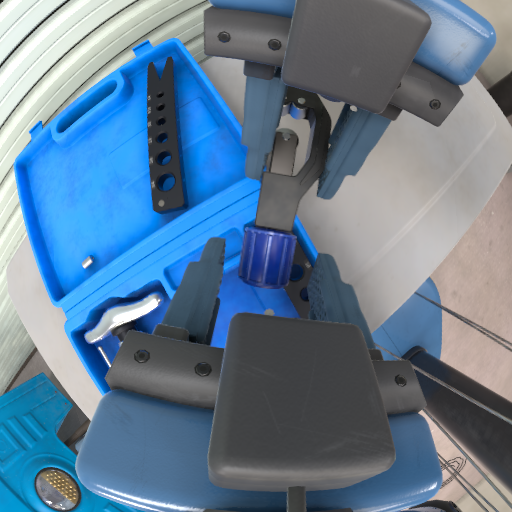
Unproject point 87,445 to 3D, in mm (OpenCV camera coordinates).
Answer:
(-38, 43, 38)

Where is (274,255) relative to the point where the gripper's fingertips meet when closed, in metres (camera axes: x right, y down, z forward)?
(0.003, -0.006, -0.008)

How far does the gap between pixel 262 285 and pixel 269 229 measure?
3.5 centimetres

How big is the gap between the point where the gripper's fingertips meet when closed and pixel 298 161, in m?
0.17

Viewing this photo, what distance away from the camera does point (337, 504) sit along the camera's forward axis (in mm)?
35

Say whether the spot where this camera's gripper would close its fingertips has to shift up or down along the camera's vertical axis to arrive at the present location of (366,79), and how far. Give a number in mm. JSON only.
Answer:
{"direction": "up", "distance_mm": 51}

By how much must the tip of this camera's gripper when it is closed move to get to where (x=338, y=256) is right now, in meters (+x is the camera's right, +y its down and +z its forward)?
(0.084, -0.005, 0.118)

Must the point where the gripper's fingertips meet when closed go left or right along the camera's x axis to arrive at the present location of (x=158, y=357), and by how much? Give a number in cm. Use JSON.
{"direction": "left", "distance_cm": 3.5}

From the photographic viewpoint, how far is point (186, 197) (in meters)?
0.26

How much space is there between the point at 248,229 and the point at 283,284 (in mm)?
40

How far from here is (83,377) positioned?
0.28 meters

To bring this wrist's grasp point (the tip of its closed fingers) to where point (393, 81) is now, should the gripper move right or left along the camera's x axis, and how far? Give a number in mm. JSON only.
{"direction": "right", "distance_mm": 28}

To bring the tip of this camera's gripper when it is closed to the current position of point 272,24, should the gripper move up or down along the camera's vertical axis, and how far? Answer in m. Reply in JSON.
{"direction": "up", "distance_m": 0.079}

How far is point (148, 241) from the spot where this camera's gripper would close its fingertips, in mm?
146

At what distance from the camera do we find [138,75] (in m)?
0.27

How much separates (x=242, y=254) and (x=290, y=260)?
30 mm

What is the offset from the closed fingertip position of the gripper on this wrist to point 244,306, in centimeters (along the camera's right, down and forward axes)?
(-2.0, 4.9, 11.4)

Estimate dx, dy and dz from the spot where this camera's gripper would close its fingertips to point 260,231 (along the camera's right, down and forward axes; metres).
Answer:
(-0.005, -0.019, -0.010)

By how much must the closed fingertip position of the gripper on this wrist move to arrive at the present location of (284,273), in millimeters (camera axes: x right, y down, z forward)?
(9, 5, -2)

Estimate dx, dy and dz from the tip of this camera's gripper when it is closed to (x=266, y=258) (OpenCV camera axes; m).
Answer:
(-0.002, -0.004, -0.010)
